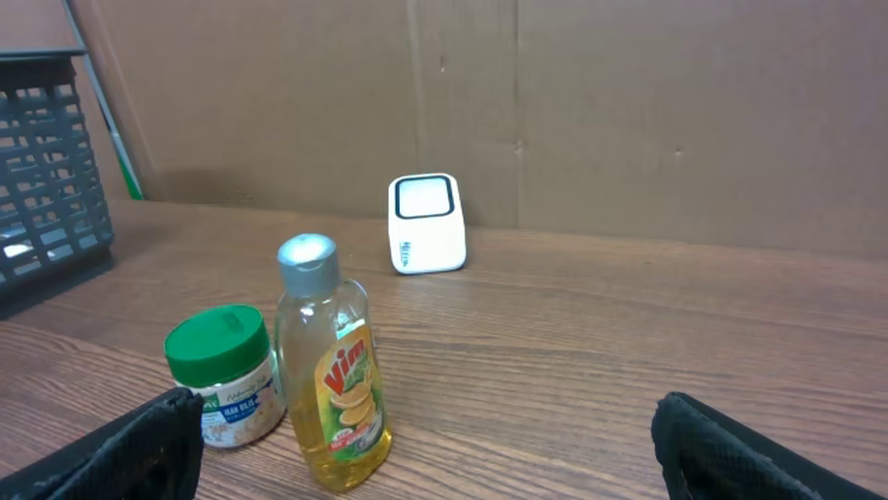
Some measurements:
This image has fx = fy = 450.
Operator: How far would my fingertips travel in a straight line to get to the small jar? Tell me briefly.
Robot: approx 254 millimetres
